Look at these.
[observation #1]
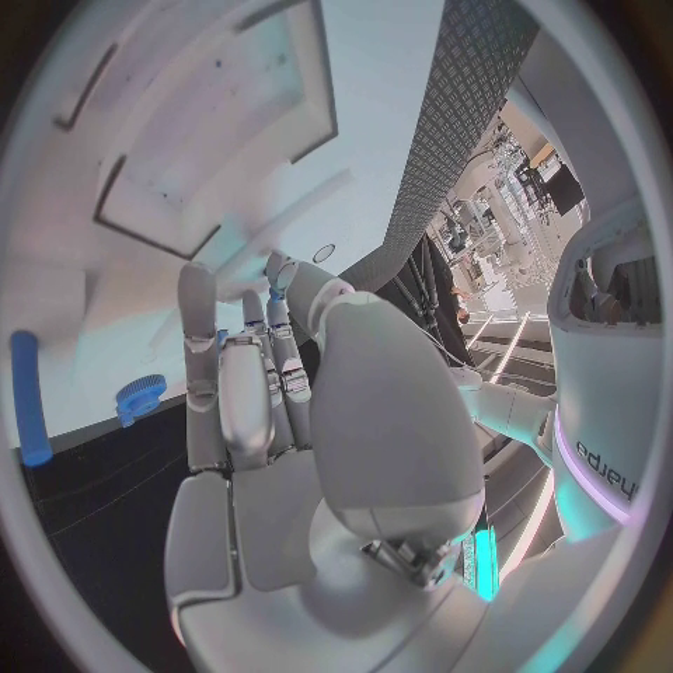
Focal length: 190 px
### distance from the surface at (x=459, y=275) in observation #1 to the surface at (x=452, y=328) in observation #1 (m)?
roughly 1.968 m

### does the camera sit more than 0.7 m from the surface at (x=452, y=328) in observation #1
yes

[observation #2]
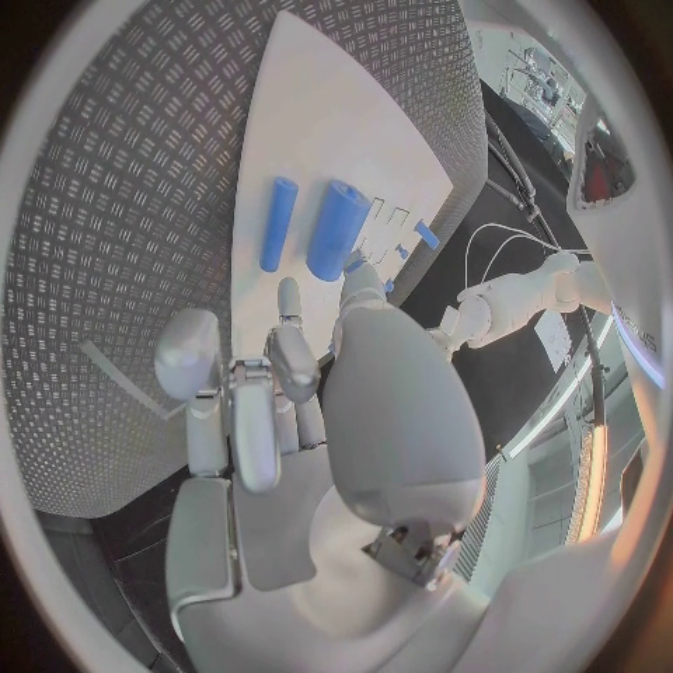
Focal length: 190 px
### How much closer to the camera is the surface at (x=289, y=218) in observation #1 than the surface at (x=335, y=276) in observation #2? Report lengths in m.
0.059 m

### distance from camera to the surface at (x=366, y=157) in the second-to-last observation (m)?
roughly 0.094 m

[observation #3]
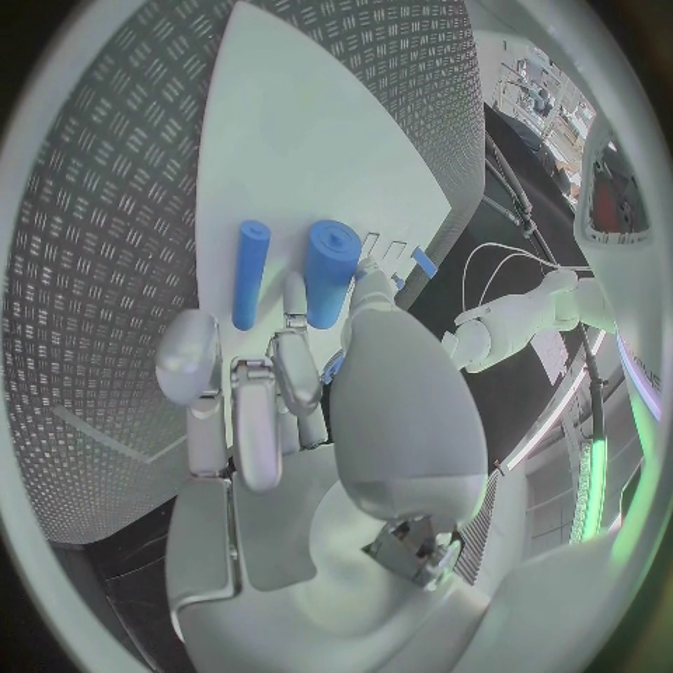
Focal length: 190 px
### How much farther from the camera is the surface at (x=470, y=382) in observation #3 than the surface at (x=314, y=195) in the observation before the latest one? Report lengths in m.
0.751 m

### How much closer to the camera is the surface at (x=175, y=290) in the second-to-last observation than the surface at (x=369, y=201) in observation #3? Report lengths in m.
0.029 m

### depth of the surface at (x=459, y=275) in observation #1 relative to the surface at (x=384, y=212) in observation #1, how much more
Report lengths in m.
roughly 2.515 m

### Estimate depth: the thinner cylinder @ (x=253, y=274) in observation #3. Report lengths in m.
roughly 0.083 m

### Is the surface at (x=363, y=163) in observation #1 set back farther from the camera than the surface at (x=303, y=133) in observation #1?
yes

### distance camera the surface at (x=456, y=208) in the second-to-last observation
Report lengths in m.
roughly 0.402 m

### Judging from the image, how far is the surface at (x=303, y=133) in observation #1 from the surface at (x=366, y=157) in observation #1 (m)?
roughly 0.067 m

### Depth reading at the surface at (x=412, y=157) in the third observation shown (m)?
roughly 0.124 m

